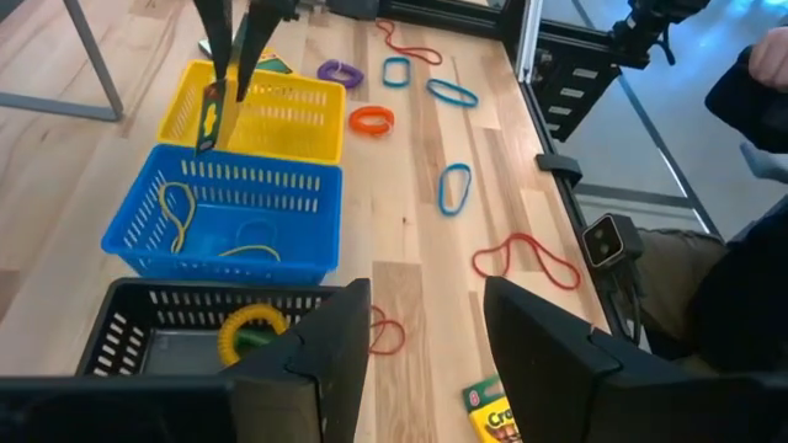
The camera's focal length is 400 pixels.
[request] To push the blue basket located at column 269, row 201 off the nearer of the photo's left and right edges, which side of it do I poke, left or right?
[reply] right
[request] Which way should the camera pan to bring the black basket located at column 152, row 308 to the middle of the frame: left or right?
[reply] left
